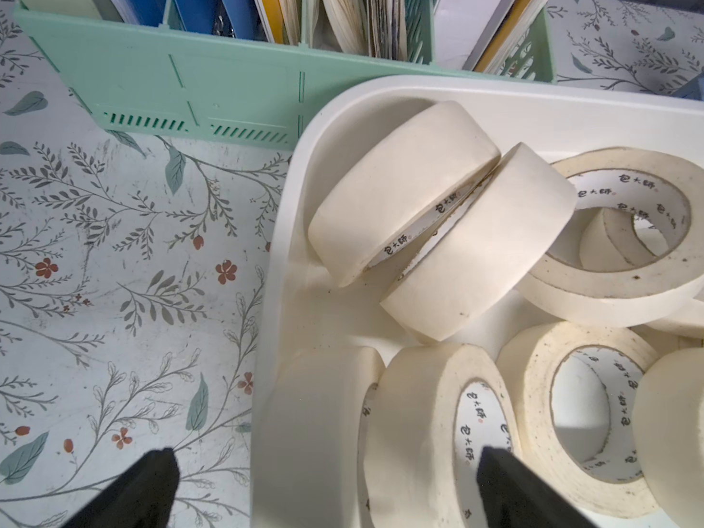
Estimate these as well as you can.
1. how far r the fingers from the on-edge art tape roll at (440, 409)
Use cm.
7
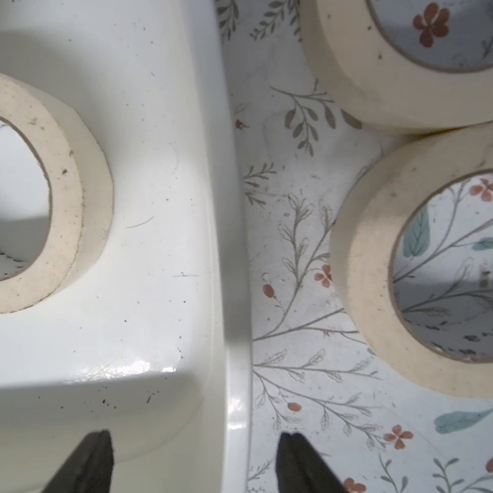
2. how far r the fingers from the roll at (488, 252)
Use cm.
18
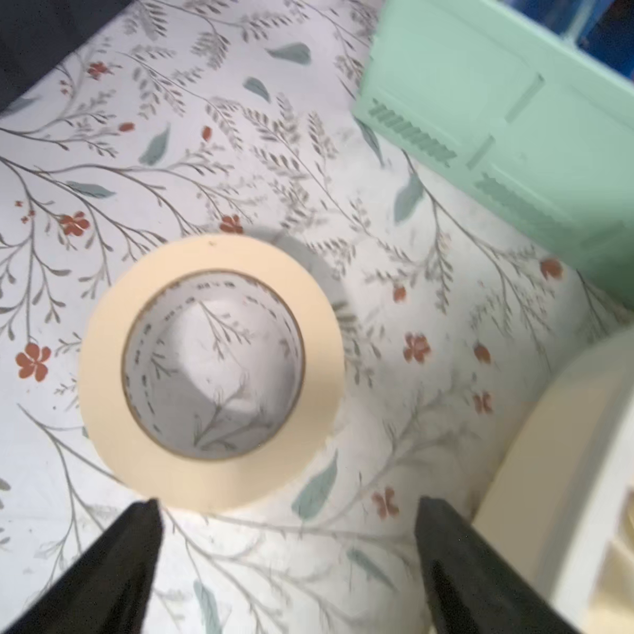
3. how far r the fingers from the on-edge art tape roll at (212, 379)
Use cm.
10
